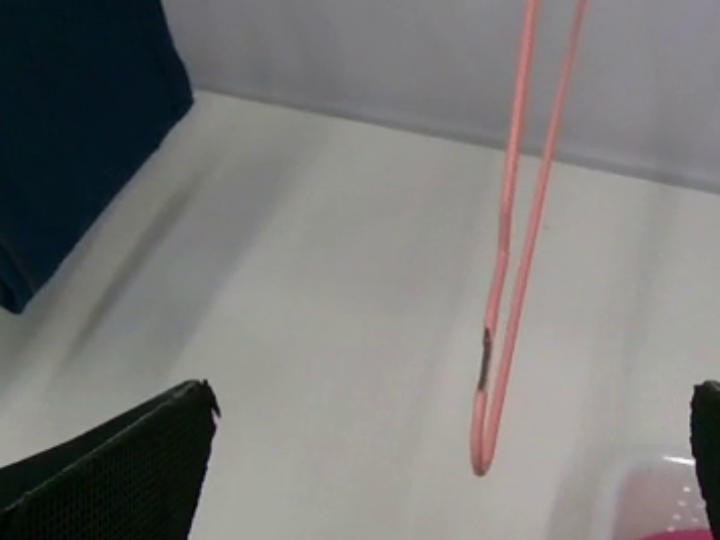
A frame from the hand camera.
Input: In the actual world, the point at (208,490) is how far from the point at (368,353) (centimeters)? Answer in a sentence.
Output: The point at (368,353) lies at a distance from the point at (208,490) of about 15.9 centimeters.
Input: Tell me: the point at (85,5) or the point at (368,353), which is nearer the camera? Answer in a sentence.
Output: Comparing the point at (85,5) with the point at (368,353), the nearer to the camera is the point at (85,5).
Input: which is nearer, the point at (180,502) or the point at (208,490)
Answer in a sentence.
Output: Looking at the point at (180,502) and the point at (208,490), the camera sits closer to the point at (180,502).
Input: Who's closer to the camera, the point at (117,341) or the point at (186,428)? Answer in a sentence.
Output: Measured from the camera, the closer of the point at (117,341) and the point at (186,428) is the point at (186,428).
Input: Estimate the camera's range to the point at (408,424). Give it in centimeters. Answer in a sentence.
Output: Relative to the camera, the point at (408,424) sits at a depth of 59.8 centimeters.
